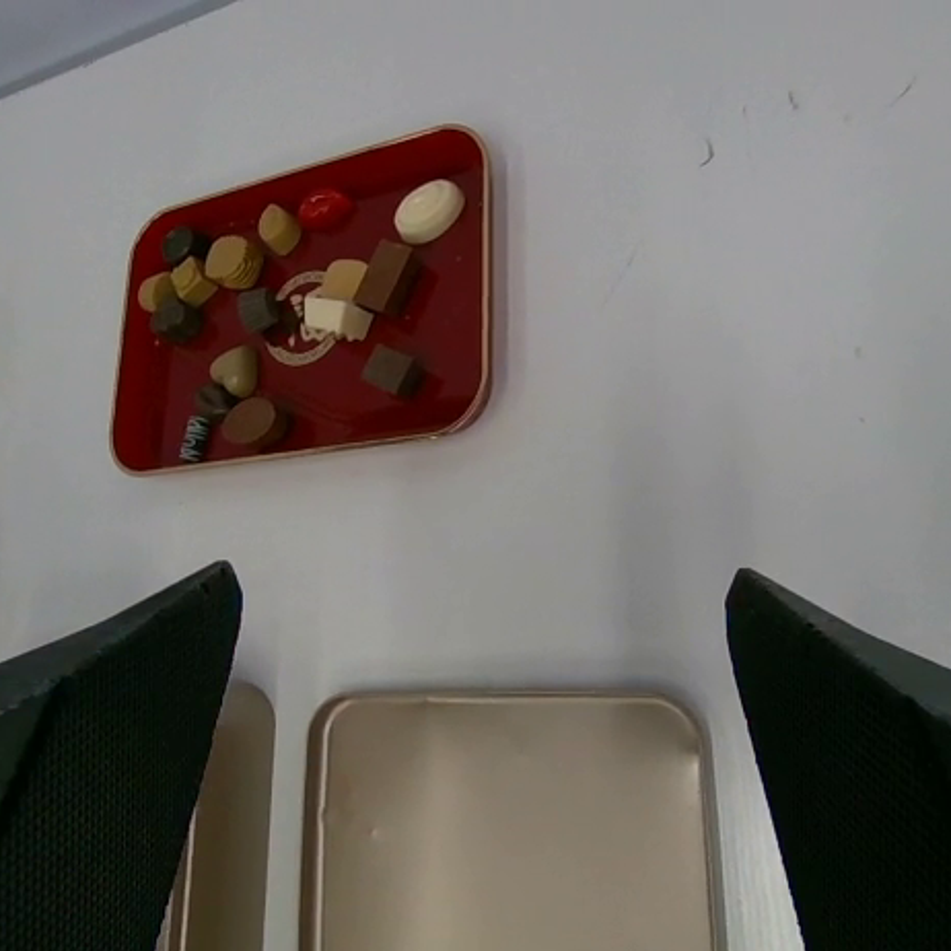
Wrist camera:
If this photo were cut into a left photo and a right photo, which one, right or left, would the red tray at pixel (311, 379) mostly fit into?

left

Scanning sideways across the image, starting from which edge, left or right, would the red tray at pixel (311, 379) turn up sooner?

left

